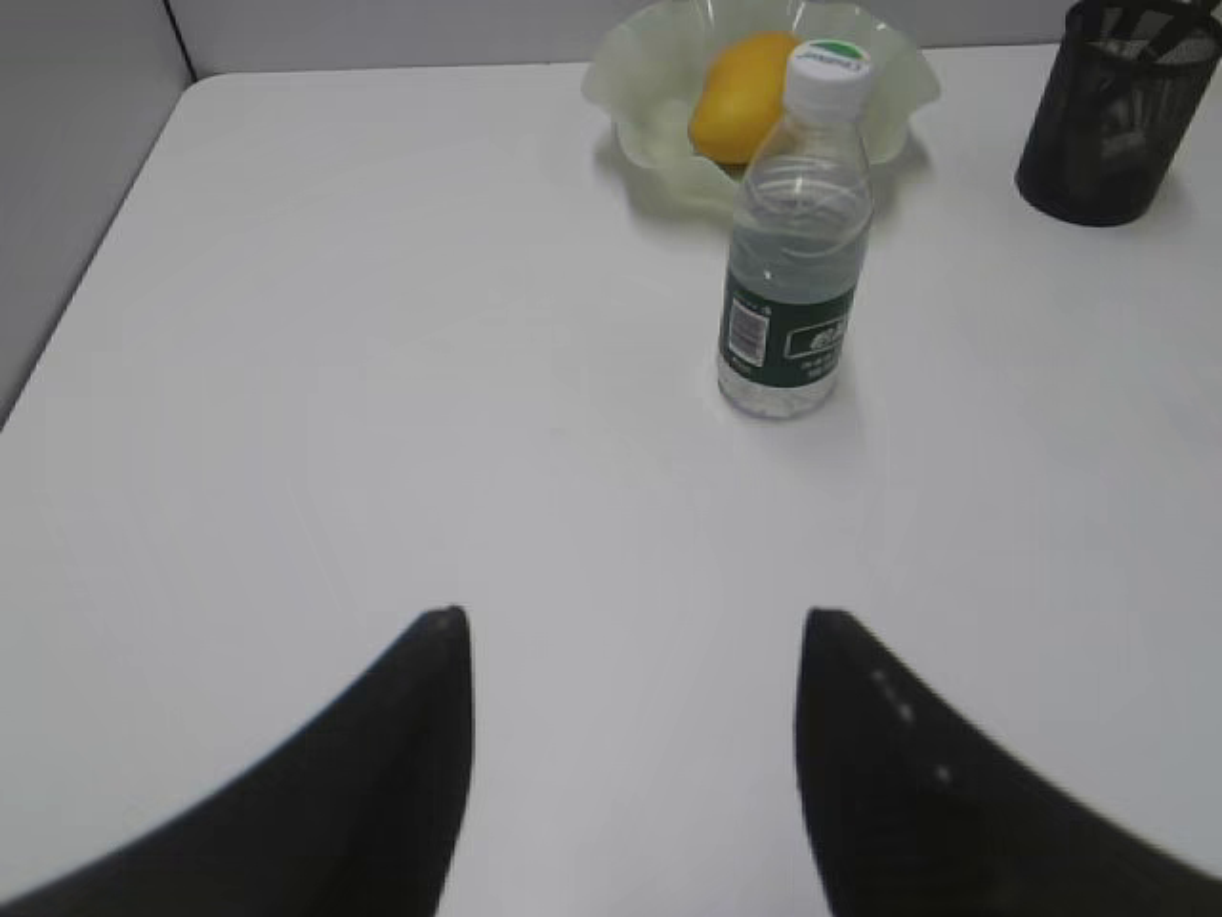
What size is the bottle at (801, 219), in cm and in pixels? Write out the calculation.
Real span ≈ 17.1 cm
Opposite edges: (767, 417), (833, 43)
Span in pixels = √((833 - 767)² + (417 - 43)²) = 380 px
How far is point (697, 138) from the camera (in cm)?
56.9
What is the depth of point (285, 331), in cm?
50.6
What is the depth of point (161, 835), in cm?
7.1
